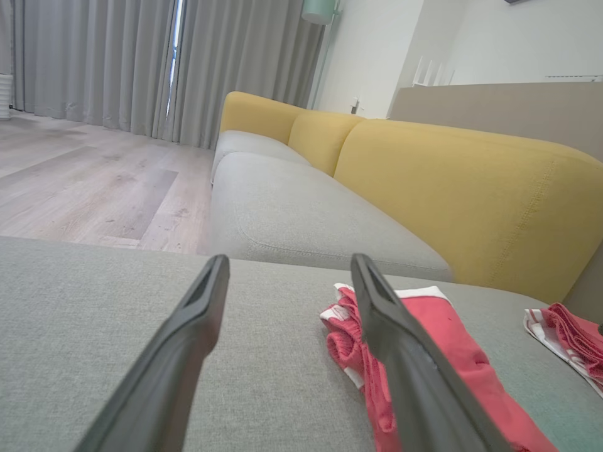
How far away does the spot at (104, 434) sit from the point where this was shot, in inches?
I'd estimate 2.0 in.
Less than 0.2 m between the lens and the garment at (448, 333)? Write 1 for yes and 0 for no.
0
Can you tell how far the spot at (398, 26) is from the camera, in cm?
Depth: 194.4 cm.
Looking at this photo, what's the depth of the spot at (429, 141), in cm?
The depth is 105.6 cm.
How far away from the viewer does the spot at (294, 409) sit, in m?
Close to 0.210 m.
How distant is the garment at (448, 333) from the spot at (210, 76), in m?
It's about 3.622 m.
